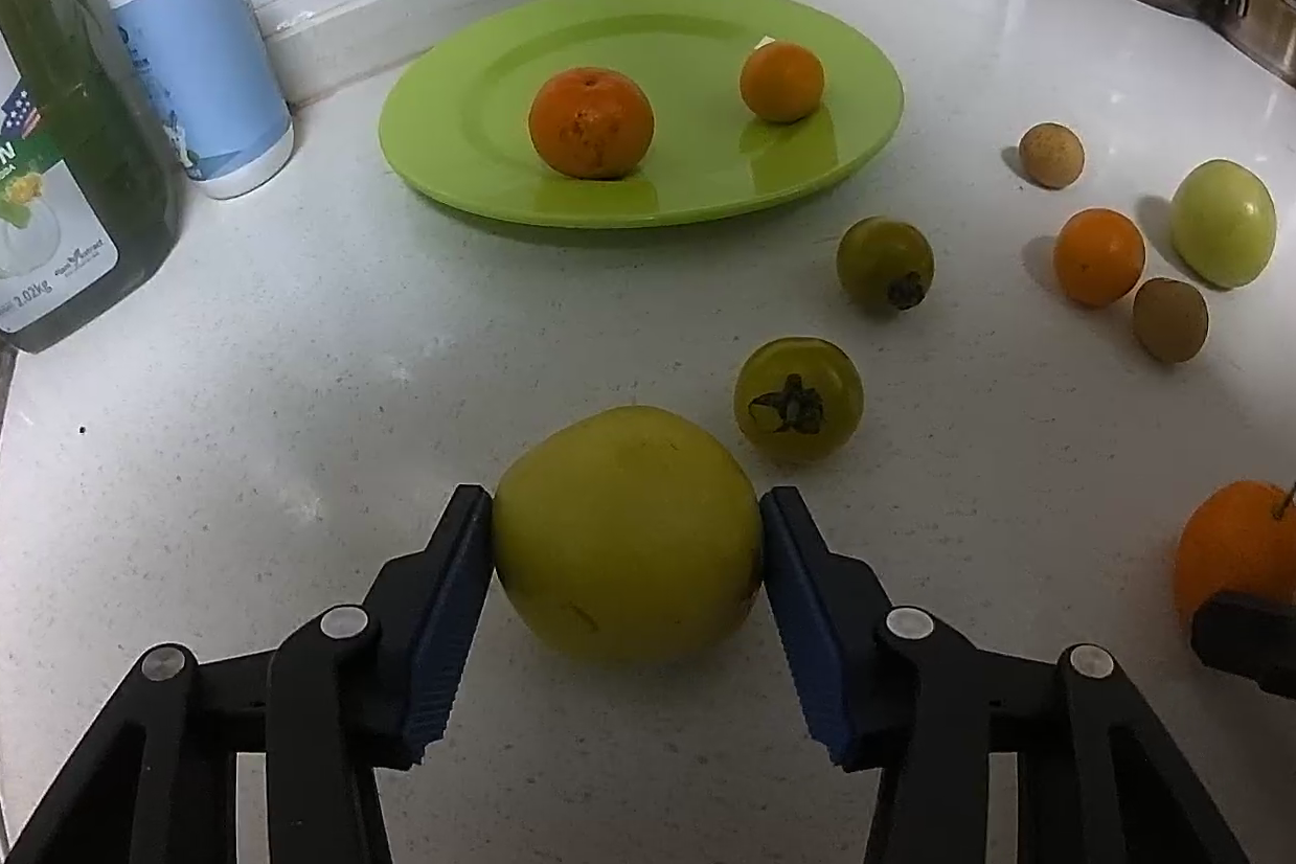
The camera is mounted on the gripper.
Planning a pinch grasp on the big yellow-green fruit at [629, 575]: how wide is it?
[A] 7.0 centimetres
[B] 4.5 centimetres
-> [B]
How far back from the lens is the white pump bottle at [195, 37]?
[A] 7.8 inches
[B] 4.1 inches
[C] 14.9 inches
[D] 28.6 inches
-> [A]
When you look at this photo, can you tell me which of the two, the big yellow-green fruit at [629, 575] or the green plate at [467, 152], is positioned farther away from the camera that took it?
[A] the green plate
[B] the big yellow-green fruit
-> [A]
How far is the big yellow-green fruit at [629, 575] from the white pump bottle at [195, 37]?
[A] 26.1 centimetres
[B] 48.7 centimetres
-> [A]
